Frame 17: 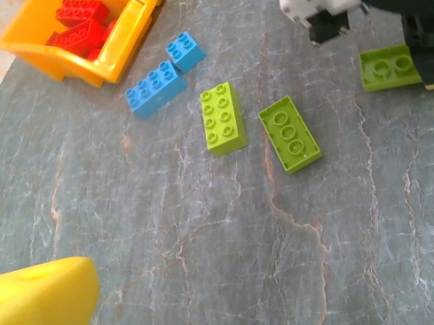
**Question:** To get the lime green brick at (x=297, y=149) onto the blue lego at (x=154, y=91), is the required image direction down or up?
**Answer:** up

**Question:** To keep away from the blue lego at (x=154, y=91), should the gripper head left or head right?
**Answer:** right

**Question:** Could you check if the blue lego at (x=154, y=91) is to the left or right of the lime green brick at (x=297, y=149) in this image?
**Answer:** left

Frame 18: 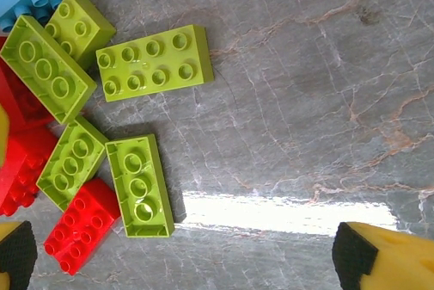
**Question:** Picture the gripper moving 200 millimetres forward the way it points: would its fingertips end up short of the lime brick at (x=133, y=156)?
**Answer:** no

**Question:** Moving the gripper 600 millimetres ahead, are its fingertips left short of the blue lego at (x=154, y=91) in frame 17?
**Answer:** no

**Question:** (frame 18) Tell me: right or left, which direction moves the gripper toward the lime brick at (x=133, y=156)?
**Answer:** left

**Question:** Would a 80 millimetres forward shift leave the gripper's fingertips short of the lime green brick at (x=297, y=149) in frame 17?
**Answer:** yes

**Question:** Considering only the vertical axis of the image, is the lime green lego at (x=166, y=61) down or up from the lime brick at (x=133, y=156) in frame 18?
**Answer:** up

